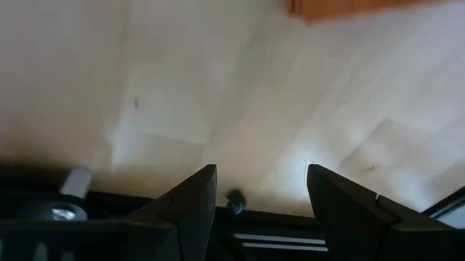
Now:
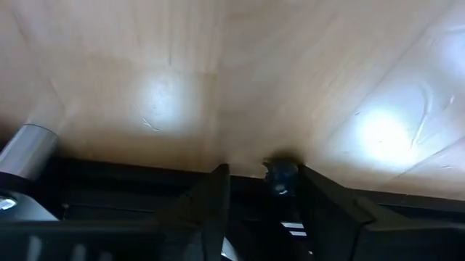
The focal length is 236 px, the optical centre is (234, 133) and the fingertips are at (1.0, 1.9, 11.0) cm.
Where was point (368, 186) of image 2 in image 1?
[284, 211]
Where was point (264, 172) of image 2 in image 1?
[226, 201]
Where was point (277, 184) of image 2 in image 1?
[233, 208]
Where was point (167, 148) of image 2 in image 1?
[164, 183]
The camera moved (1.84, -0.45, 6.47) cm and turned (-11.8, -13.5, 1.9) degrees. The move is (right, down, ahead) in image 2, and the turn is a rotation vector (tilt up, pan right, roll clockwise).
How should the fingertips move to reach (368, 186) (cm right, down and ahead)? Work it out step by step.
Same point in image 1: (284, 211)
Lens distortion: small
Without the rotation = (284, 211) rotated by (11.8, 13.5, -1.9) degrees = (345, 161)
Parallax in y = 161 - 186 = -25 px
Pixels from centre = 161 - 133 = 28 px
Depth = (focal length · move down - pixels from centre · move ahead) / parallax = (236 · (-0.45) - 28 · 6.47) / (-25) = (-106.2 - 181.16) / (-25) = -287.36 / (-25) = 11.5 cm
Right of the camera = (x - centre x) · depth / focal length = (368 - 234) · 11.5 / 236 = 6.5 cm
Down from the camera = (y - centre y) · depth / focal length = (186 - 133) · 11.5 / 236 = 2.6 cm
Offset = (right, down, depth) - fingertips = (6.5, 2.6, 11.5) - (1.0, 1.9, 11.0) = (5.5, 0.7, 0.5) cm
Between the fingers? no
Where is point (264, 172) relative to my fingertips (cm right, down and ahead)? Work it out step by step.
Same point in image 1: (226, 201)
Lens distortion: small
Without the rotation = (226, 201) rotated by (11.8, 13.5, -1.9) degrees = (283, 151)
Parallax in y = 151 - 172 = -21 px
Pixels from centre = 151 - 133 = 18 px
Depth = (focal length · move down - pixels from centre · move ahead) / parallax = (236 · (-0.45) - 18 · 6.47) / (-21) = (-106.2 - 116.46) / (-21) = -222.66 / (-21) = 10.6 cm
Right of the camera = (x - centre x) · depth / focal length = (264 - 234) · 10.6 / 236 = 1.3 cm
Down from the camera = (y - centre y) · depth / focal length = (172 - 133) · 10.6 / 236 = 1.8 cm
Offset = (right, down, depth) - fingertips = (1.3, 1.8, 10.6) - (1.0, 1.9, 11.0) = (0.3, -0.1, -0.4) cm
Between the fingers? yes
